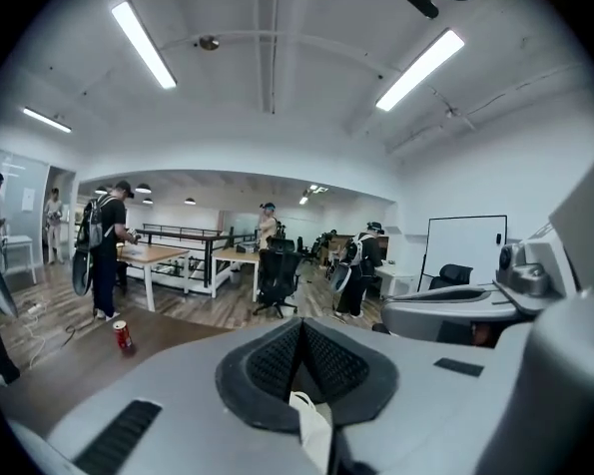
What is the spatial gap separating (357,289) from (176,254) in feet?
8.984

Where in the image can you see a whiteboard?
[466,247]

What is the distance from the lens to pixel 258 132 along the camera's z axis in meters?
2.340

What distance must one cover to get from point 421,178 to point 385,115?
130.8 cm

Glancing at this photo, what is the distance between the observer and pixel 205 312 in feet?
5.759

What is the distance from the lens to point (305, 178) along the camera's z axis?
8.089 feet

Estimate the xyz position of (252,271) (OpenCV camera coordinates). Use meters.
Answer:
(-1.267, 0.964, 4.077)

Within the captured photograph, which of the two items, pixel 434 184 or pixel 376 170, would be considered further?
pixel 376 170

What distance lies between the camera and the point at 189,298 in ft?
6.567

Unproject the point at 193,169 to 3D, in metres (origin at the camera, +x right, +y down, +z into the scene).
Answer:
(-1.779, -1.188, 2.191)

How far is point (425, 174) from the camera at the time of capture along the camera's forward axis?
2136 mm

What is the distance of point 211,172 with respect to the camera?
7.646ft

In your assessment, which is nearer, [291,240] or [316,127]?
[291,240]

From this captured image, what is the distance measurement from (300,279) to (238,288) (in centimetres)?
175.5

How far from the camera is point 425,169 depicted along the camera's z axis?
6.972 ft

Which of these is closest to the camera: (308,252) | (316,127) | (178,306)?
(178,306)

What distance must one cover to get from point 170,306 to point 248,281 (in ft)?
5.720

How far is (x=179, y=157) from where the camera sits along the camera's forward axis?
2.144 metres
